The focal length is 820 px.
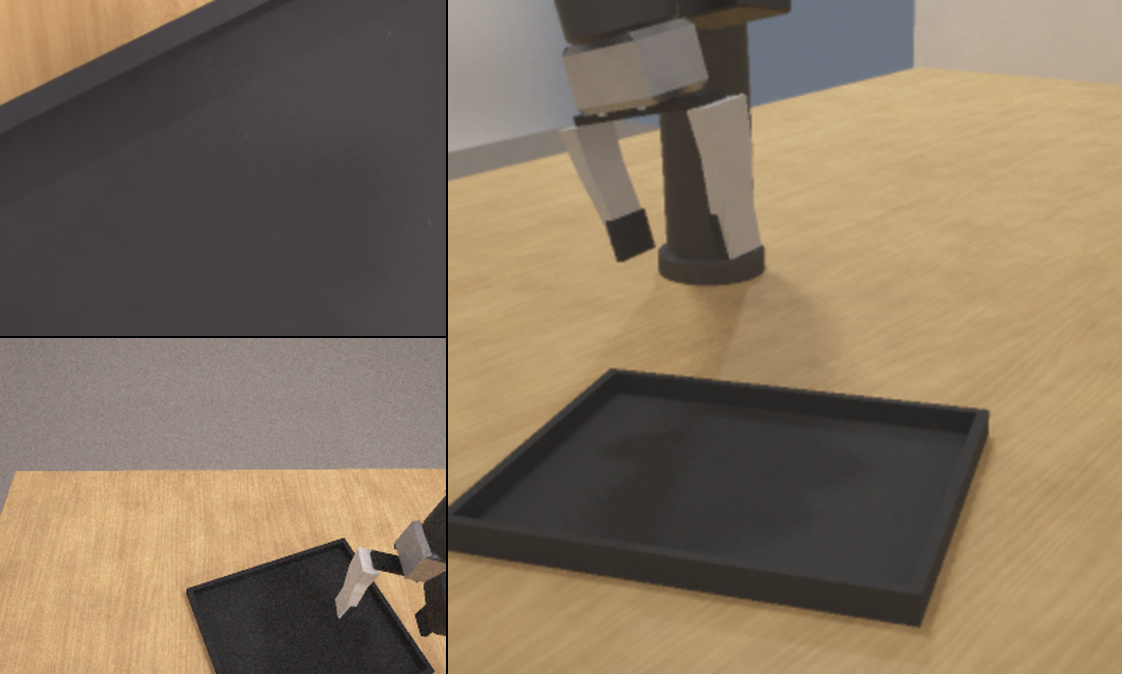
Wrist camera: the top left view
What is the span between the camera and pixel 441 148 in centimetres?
25.8

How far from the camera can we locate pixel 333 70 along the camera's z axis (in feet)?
0.808

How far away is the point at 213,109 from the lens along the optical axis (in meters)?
0.237

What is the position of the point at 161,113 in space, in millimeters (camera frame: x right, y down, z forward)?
(-17, -15, 233)

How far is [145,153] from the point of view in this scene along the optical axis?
0.232 m

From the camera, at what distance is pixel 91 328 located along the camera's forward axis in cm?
23.0

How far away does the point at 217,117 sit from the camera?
9.34 inches

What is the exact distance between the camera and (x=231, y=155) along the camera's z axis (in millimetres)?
239

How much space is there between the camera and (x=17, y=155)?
22.2cm

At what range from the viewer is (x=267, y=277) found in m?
0.245
